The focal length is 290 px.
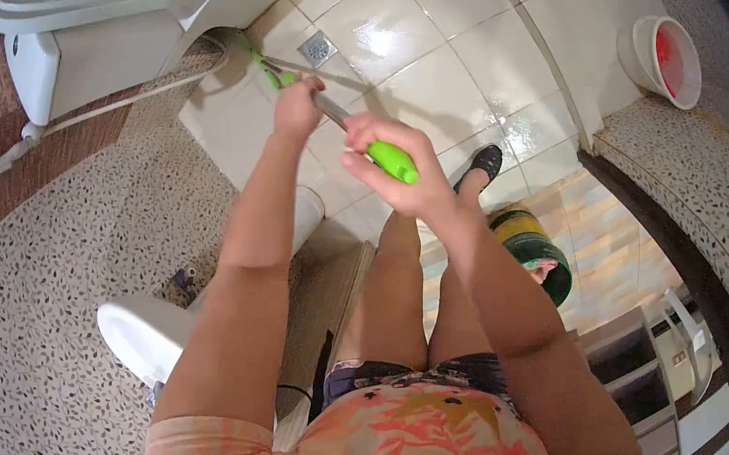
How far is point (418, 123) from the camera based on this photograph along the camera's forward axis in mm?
878

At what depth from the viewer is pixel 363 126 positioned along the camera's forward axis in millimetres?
273

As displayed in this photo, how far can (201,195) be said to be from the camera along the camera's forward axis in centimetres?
98.6

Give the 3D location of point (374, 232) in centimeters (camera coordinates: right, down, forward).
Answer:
(3.7, 1.9, 114.7)

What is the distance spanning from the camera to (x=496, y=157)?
34.47 inches

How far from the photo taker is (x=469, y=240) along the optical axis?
0.259m

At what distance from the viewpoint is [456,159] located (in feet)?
2.933

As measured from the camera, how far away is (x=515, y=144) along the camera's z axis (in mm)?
847

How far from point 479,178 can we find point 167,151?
1.142m

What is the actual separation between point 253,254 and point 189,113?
1.069 m

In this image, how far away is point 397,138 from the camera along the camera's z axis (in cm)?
25.1

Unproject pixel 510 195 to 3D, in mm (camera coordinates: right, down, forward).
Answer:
(533, -121, 962)

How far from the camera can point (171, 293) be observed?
0.735 meters

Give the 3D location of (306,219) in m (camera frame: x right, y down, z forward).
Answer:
(-0.210, -0.029, 1.033)
